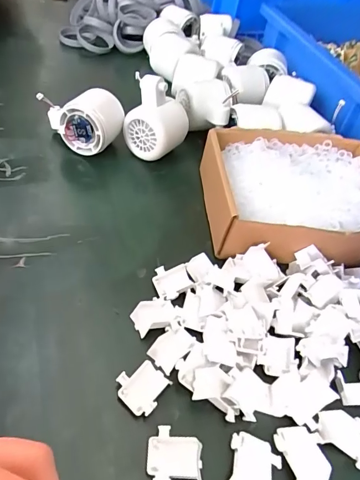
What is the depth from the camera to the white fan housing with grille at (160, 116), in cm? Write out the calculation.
Edges: (152, 74), (152, 161)
Real size parallel to the image plane ≈ 9.6 cm
Size in the image = 161 - 74 = 87 px
Focal length ≈ 390 px
Distance = focal length * real size / size in the image = 390 * 9.6 / 87 = 43.0 cm
